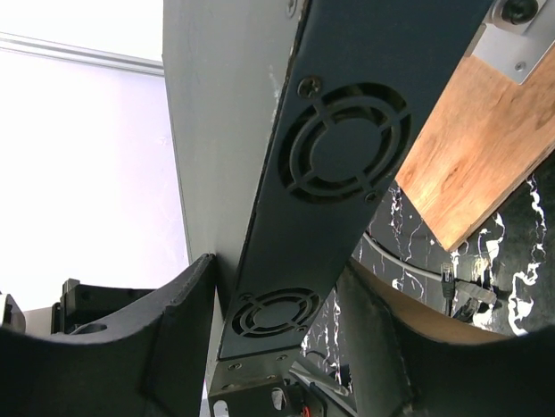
> Is the point at (429, 298) at less than 26cm from the camera?
A: No
B: Yes
A
> Camera-to-point at (326, 180) range?
A: 4.6cm
B: 19.6cm
C: 9.5cm
D: 2.2cm
C
> I'd like to know which is nearer the camera: the point at (180, 129) or the point at (515, 74).
A: the point at (515, 74)
B: the point at (180, 129)
B
> the point at (4, 146) further than 40cm from cam
A: Yes
B: No
A
